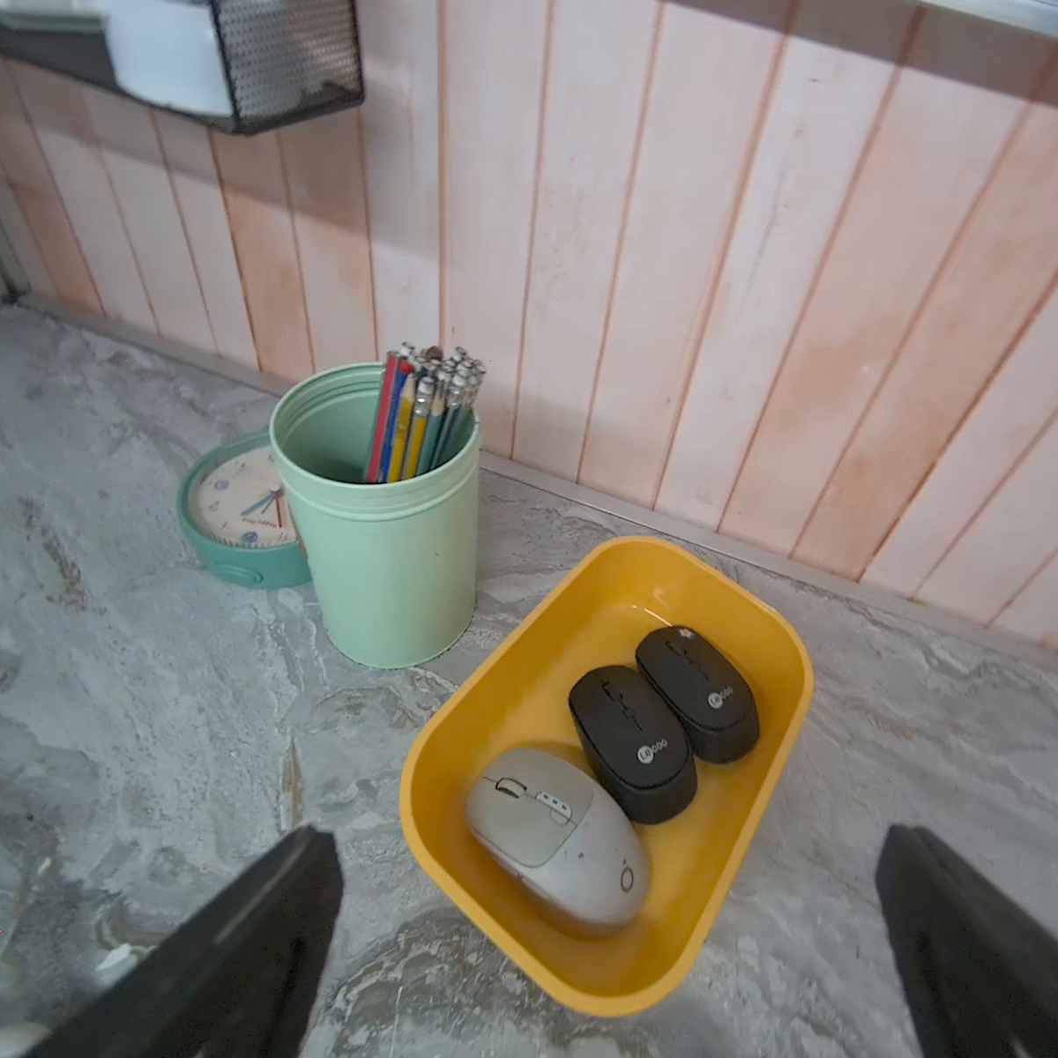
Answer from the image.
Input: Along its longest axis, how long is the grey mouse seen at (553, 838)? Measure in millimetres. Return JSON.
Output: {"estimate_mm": 109}
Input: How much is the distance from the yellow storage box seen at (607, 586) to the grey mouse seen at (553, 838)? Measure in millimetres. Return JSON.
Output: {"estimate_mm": 171}
